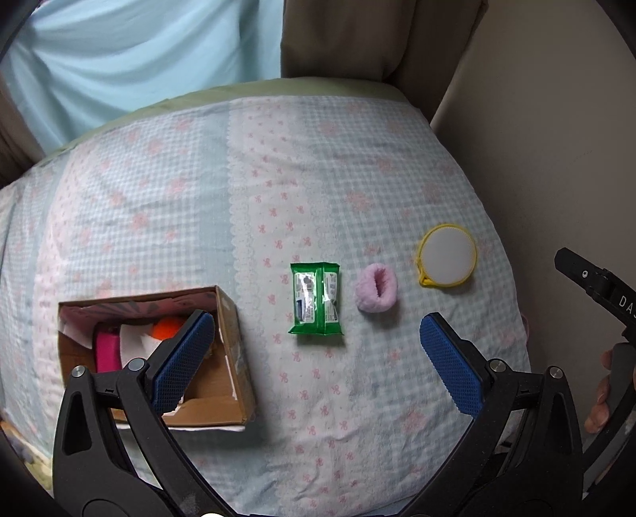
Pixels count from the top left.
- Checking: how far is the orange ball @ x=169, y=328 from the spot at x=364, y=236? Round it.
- 35cm
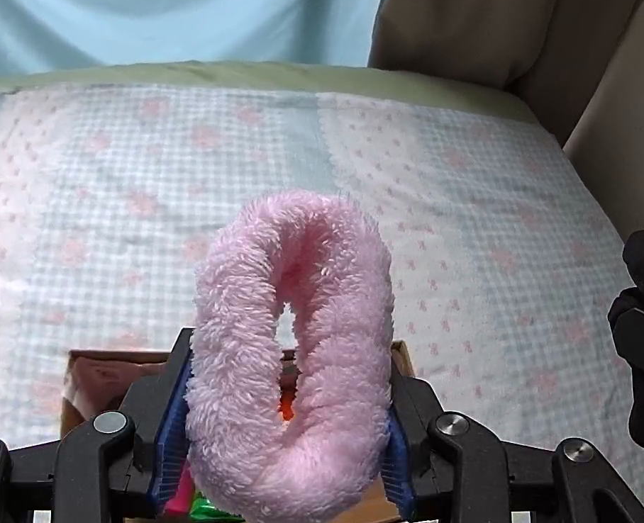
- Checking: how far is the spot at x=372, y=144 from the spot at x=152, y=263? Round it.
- 41cm
